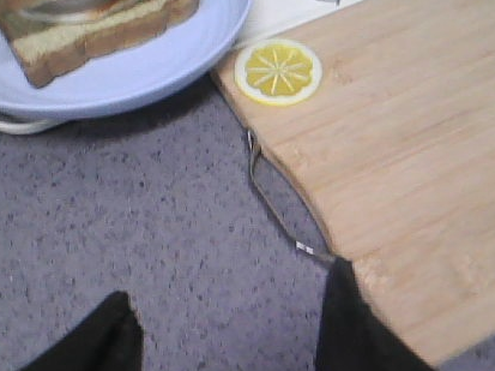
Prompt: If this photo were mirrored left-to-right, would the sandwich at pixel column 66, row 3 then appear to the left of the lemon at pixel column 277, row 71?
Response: no

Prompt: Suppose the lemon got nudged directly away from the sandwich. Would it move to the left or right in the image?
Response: right

